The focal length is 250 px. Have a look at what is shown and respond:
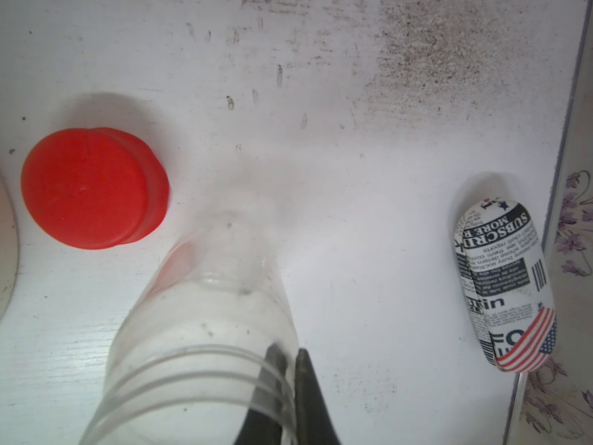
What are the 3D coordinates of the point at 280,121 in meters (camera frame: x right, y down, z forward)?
(-0.012, -0.068, 0.181)

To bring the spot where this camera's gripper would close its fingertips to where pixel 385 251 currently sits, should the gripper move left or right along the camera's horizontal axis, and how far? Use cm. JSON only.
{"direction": "right", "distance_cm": 7.9}

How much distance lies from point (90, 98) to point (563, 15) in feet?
1.216

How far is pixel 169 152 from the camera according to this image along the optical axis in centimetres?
16.8

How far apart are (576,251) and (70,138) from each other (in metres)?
0.482

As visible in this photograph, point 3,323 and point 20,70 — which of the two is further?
point 3,323

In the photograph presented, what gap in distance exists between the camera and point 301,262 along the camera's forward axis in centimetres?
20.3

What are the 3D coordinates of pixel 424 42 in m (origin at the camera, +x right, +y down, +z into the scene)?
(0.098, -0.129, 0.194)

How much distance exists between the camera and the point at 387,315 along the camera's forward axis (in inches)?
9.03

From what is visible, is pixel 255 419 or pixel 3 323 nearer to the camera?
pixel 255 419

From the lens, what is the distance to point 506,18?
8.07 inches

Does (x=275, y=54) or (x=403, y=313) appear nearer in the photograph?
(x=275, y=54)

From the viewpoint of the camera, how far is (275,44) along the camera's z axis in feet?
0.563

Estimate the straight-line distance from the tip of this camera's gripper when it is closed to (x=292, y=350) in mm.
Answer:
18

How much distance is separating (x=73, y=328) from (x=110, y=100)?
151 mm

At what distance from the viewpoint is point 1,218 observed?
0.474 feet

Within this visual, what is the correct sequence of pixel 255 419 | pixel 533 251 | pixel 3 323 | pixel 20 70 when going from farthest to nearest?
1. pixel 533 251
2. pixel 3 323
3. pixel 20 70
4. pixel 255 419

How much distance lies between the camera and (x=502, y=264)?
205 millimetres

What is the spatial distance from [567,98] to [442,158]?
0.131m

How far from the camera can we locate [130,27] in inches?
5.97

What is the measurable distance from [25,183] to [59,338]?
0.110 m

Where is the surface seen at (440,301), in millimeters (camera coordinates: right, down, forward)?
(134, 69, 239)

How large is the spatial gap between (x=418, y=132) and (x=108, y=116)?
0.742ft

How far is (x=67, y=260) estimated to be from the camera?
0.166 metres

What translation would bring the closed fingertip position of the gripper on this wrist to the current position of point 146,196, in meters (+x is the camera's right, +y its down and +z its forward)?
(-0.086, -0.064, 0.049)

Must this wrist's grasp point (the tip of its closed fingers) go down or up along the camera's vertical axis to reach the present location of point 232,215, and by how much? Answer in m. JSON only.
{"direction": "up", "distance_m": 0.055}

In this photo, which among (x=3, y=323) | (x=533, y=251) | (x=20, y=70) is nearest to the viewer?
(x=20, y=70)
